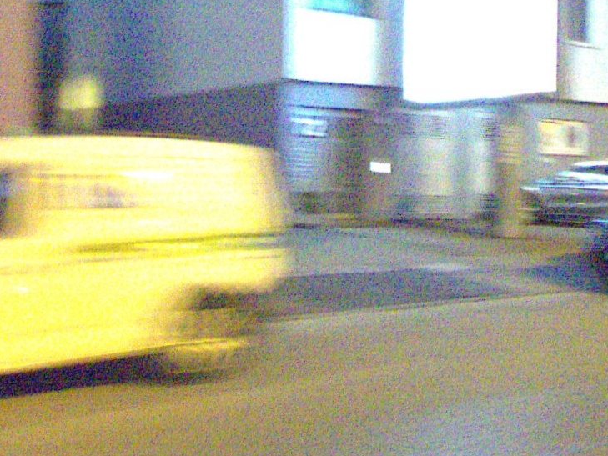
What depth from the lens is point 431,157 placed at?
67.6 ft

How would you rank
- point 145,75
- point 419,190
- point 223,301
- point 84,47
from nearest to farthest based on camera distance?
1. point 223,301
2. point 419,190
3. point 145,75
4. point 84,47

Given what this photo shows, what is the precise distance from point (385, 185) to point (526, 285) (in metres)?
8.29

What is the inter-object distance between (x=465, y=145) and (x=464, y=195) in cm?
122

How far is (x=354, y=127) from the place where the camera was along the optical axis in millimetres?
19865

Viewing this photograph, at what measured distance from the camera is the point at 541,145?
23.1m

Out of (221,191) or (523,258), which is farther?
(523,258)

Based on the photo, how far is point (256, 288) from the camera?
6.26 m

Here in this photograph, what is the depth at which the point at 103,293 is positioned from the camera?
558cm

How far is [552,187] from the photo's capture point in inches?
793

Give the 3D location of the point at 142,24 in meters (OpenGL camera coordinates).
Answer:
(-4.80, 5.76, -23.57)

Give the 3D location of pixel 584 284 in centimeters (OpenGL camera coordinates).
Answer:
(385, -74, -1210)

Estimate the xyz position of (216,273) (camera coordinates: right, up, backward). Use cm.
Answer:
(-66, -32, -608)

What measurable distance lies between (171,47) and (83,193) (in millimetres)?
17393

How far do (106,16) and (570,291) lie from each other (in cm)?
1885

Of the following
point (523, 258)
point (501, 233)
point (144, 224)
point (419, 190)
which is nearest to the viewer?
point (144, 224)

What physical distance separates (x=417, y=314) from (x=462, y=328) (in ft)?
2.71

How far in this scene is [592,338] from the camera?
26.3 ft

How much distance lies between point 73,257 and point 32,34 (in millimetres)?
14299

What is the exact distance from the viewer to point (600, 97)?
24.0m

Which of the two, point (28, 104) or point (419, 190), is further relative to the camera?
point (419, 190)

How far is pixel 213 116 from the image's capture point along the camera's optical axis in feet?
67.2

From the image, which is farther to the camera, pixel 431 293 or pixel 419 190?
pixel 419 190
